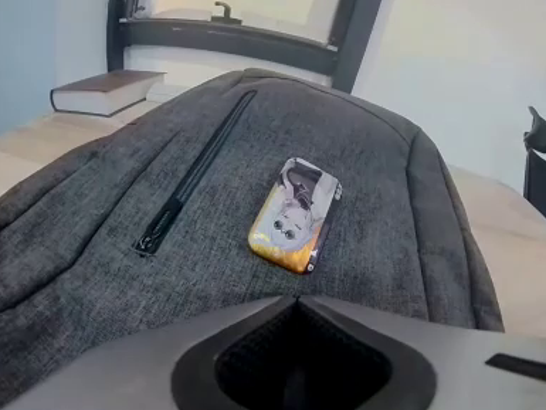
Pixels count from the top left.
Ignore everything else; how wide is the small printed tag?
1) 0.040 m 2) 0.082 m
1)
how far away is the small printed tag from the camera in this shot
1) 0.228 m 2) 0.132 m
2)
